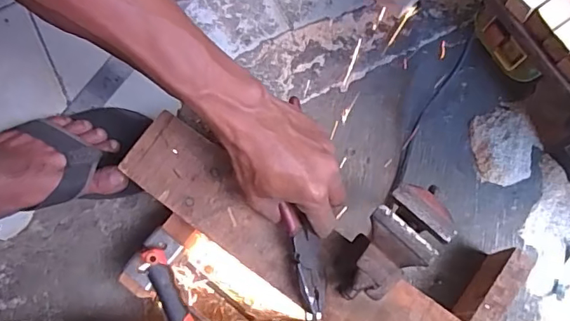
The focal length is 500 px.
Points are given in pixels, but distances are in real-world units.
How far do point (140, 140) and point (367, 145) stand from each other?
278 mm

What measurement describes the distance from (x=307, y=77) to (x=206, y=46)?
0.900ft

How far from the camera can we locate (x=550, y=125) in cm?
61.5

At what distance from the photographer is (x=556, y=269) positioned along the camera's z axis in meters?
0.580

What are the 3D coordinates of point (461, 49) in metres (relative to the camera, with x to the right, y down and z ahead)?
(0.234, -0.147, 0.663)

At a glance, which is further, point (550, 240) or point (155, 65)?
point (550, 240)

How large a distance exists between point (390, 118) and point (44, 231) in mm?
452

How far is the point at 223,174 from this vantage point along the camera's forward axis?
50.4 cm

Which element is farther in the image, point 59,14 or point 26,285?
point 26,285

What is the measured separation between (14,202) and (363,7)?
489mm

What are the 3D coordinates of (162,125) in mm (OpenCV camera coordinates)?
(-129, -37, 522)

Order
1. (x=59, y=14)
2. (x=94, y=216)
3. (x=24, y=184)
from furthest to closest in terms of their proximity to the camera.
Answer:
(x=94, y=216), (x=24, y=184), (x=59, y=14)

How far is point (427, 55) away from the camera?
664 mm

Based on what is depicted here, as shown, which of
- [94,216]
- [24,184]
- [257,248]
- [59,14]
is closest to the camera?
[59,14]

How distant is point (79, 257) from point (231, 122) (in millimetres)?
314

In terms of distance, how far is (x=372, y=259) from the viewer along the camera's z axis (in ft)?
1.379

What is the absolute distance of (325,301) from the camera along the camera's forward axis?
467 millimetres

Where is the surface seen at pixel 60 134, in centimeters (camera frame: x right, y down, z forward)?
(-26.5, -3.1, 58.8)

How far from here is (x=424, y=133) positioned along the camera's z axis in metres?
0.631

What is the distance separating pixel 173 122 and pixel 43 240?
0.234 meters

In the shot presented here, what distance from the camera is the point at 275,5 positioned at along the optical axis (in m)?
0.665

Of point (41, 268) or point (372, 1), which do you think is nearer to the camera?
point (41, 268)

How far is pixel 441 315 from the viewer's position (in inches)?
18.25
